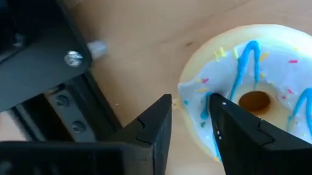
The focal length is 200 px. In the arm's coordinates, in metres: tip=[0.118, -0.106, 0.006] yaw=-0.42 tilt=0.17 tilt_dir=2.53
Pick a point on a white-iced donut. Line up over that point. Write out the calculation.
White-iced donut: at (268, 99)
Going straight down, the gripper lands at: (185, 101)
Offset right in the image ≈ 0.047 m
Offset up in the image ≈ 0.000 m
Image right, in the arm's axes = (cos(yaw), sin(yaw)) = (cos(-0.42), sin(-0.42)) = (0.913, -0.408)
Image up, in the arm's axes = (-sin(yaw), cos(yaw)) = (0.408, 0.913)
Move = offset right × image right + offset up × image up = 0.047 × (0.913, -0.408) + 0.000 × (0.408, 0.913) = (0.043, -0.019) m
Goal = tip + move = (0.118, -0.106) + (0.043, -0.019) = (0.161, -0.125) m
Distance to move = √(0.043² + (-0.019)²) = 0.047 m
Lined up before moving (within 0.02 m)? 0.047 ≥ 0.02, so no
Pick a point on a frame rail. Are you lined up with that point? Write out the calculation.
Frame rail: at (25, 71)
Going straight down, the gripper lands at: (185, 101)
Offset right in the image ≈ -0.101 m
Offset up in the image ≈ 0.013 m
Image right, in the arm's axes = (cos(yaw), sin(yaw)) = (cos(-0.42), sin(-0.42)) = (0.913, -0.408)
Image up, in the arm's axes = (-sin(yaw), cos(yaw)) = (0.408, 0.913)
Move = offset right × image right + offset up × image up = -0.101 × (0.913, -0.408) + 0.013 × (0.408, 0.913) = (-0.087, 0.053) m
Goal = tip + move = (0.118, -0.106) + (-0.087, 0.053) = (0.031, -0.053) m
Distance to move = √((-0.087)² + 0.053²) = 0.102 m
Lined up (within 0.02 m)? 0.102 ≥ 0.02, so no
